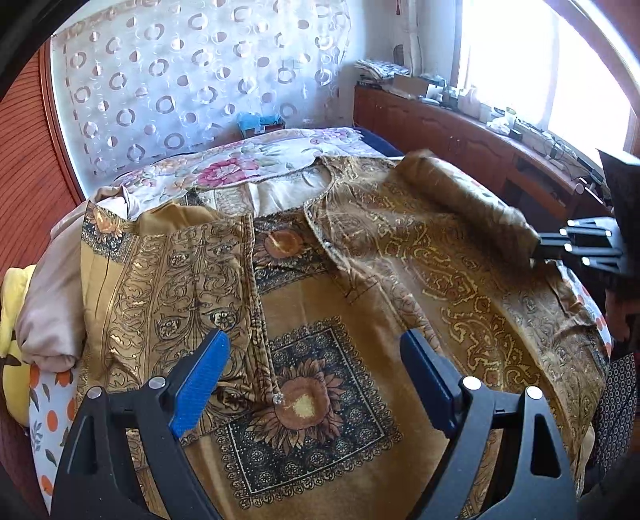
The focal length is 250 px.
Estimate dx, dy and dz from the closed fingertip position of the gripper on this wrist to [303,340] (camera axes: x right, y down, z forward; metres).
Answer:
(-0.007, 0.013, 0.026)

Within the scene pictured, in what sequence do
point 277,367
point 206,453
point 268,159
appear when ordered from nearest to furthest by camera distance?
point 206,453 < point 277,367 < point 268,159

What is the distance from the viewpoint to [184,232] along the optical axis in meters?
0.228

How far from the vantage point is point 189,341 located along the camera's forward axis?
0.496ft

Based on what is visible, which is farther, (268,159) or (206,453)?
(268,159)

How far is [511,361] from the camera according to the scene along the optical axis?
0.441ft

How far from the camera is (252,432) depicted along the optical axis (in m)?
0.115

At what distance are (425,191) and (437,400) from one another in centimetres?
27.3

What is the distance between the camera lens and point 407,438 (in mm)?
109

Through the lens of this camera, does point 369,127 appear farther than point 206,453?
Yes

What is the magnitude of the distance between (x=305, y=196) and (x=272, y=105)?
181.5 centimetres

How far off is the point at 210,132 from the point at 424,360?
6.590 ft

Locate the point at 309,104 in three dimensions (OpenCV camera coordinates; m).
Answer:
(-0.036, -1.337, 1.692)

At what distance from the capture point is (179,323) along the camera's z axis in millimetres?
160

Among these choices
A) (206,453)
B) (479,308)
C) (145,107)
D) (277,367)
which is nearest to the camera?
(206,453)

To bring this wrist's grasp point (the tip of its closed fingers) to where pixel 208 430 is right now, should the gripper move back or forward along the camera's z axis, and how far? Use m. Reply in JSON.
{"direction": "back", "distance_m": 0.021}

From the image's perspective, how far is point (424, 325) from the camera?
0.152 meters

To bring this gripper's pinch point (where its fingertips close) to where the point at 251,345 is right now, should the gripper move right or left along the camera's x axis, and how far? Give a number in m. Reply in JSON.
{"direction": "left", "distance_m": 0.040}

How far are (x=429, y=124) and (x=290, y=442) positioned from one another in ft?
5.610

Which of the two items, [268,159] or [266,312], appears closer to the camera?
[266,312]

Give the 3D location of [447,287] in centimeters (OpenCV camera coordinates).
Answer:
(11.2, 1.6, 18.4)

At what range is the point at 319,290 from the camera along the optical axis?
183 millimetres

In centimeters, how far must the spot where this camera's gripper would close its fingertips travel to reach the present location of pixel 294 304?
4.6

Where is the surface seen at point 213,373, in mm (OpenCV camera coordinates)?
(-41, 43, 87)

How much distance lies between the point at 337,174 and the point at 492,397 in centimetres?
29.6

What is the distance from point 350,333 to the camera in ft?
0.530

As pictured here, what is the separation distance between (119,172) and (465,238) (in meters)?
2.157
